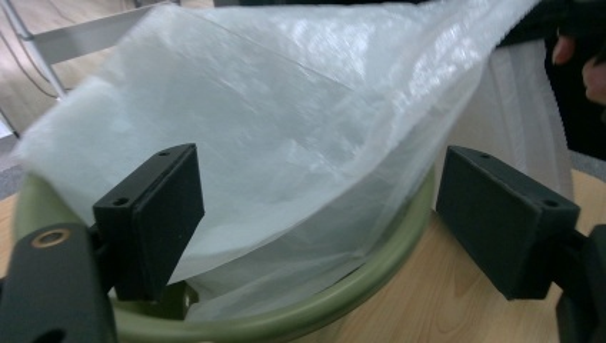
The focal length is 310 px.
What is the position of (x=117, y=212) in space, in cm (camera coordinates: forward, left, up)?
(6.0, 3.6, -0.8)

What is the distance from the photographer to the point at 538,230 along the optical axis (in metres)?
0.07

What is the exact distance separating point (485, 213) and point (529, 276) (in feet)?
0.06

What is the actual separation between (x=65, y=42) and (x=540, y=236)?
1941 mm

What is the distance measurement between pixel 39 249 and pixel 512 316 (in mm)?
366

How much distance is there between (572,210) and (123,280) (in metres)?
0.10

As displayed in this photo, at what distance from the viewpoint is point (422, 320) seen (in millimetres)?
293

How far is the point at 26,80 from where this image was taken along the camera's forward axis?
71.91 inches

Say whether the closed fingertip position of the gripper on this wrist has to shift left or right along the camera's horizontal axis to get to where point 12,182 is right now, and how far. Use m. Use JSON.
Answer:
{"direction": "left", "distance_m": 1.210}

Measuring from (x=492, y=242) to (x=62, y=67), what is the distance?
2574 millimetres

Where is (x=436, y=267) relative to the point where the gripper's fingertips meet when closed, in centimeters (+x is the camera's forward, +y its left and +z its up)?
(22.3, -13.9, -10.8)

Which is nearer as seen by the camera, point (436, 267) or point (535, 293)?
point (535, 293)

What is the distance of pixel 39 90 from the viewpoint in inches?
68.48

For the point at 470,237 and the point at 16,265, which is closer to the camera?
the point at 16,265

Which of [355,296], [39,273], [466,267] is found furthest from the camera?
[466,267]

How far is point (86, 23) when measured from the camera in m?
1.50

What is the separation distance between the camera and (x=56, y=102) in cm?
166.4

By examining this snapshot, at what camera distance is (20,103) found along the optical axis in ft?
5.44

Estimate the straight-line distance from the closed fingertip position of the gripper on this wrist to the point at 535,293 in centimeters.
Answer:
7.0

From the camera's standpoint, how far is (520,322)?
0.29 metres

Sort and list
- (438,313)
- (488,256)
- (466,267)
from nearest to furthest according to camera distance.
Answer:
(488,256) < (438,313) < (466,267)

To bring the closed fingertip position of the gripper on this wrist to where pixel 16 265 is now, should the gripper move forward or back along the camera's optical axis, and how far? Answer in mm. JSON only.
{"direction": "back", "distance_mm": 53}

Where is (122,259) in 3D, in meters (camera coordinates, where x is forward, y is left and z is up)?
(0.066, 0.039, -0.019)

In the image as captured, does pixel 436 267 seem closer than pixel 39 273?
No

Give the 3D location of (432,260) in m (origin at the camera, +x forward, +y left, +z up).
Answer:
(0.337, -0.141, -0.097)

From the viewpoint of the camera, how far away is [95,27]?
5.009ft

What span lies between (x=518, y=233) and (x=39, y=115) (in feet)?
6.84
